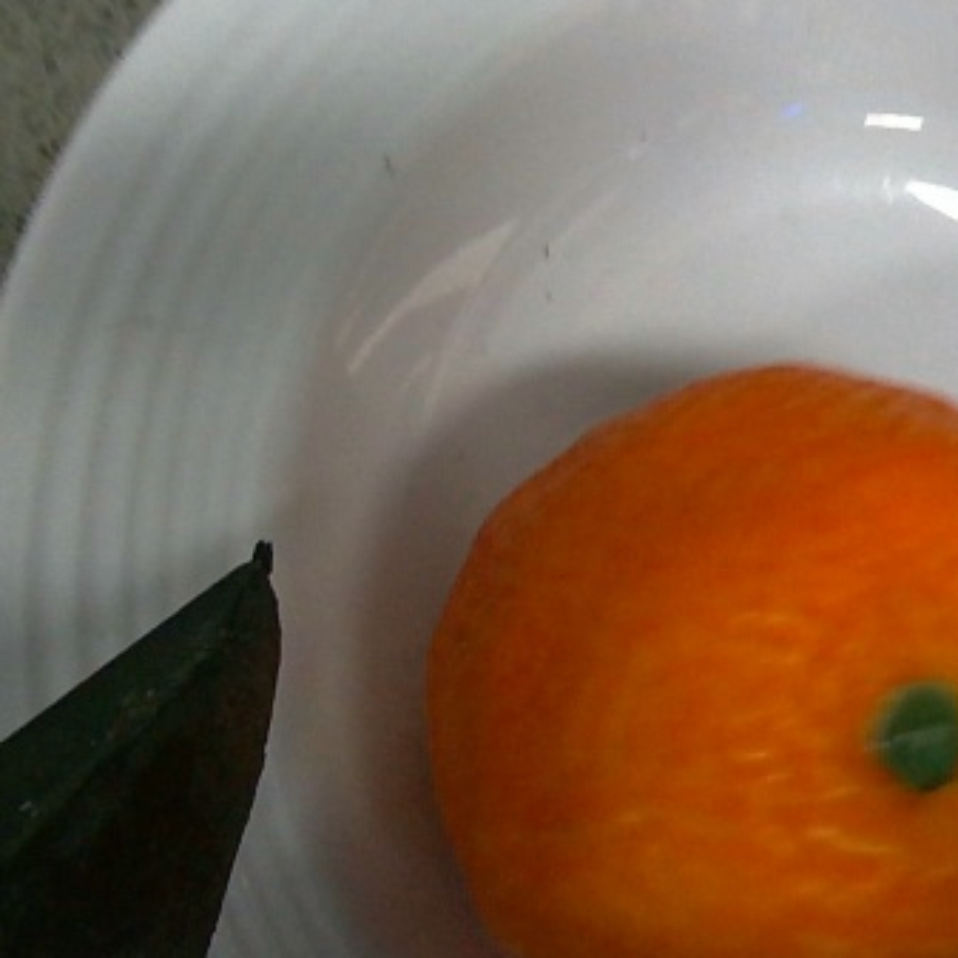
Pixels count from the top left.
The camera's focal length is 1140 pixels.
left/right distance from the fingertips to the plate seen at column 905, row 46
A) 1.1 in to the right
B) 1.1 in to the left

A) 1.1 in to the right

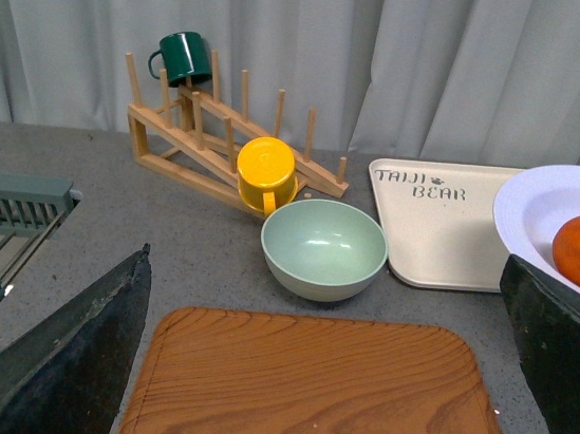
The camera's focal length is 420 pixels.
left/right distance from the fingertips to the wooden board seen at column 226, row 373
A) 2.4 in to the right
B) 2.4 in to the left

B) 2.4 in to the left

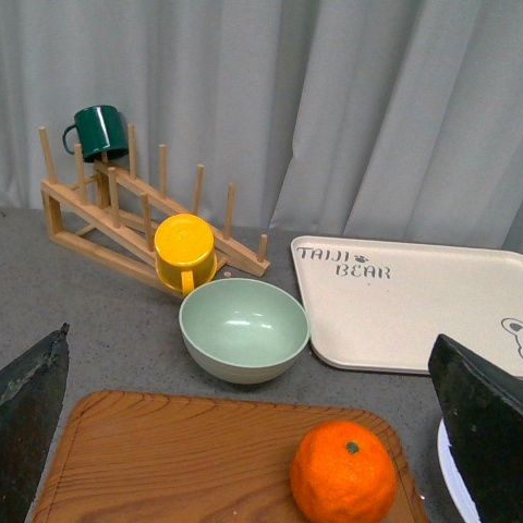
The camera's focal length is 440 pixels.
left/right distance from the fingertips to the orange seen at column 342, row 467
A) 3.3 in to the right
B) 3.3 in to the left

A) 3.3 in to the right

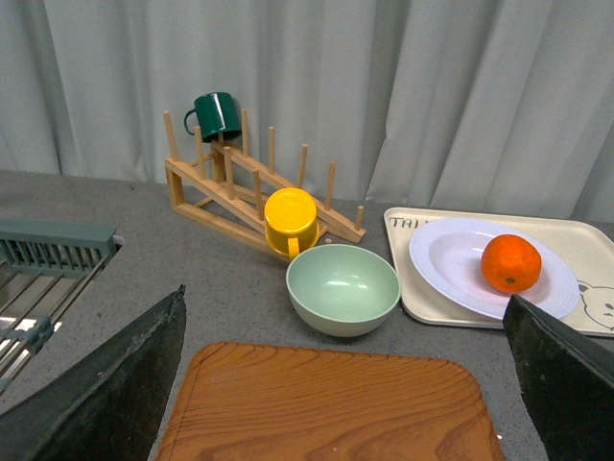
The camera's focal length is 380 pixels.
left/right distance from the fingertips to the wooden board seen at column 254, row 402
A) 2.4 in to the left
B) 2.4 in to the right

A) 2.4 in to the left

